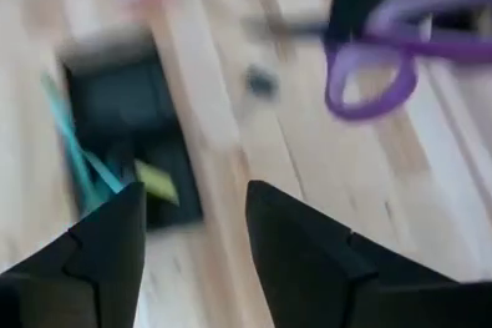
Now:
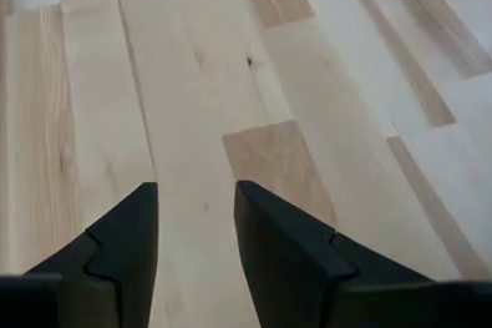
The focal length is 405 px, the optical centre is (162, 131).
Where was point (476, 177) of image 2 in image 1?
out of view
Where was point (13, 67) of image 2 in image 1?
[218, 201]
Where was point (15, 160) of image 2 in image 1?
[237, 277]
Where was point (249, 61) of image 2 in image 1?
[386, 208]
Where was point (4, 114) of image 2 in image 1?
[221, 241]
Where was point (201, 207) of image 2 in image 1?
hidden
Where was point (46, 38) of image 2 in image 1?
[237, 176]
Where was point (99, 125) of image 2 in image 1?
hidden
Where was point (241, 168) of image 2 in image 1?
hidden
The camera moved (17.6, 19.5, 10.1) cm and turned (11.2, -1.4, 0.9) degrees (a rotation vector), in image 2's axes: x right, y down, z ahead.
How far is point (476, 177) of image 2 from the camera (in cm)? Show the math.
In image 1: out of view, so can't triangulate
Depth ≈ 21.5 cm
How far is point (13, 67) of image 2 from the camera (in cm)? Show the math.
In image 1: (218, 201)
Lens distortion: small
With the camera's turn undone = (218, 201) rotated by (-11.2, 1.4, -0.9) degrees = (233, 286)
Disparity in x = 233 - 13 = 220 px
Pixels from centre = 233 - 162 = 71 px
Depth = (focal length × move right - pixels from centre × move ahead) / disparity = (405 × 17.6 - 71 × 10.1) / 220 = (7128 - 717.1) / 220 = 6410.9 / 220 = 29.1 cm
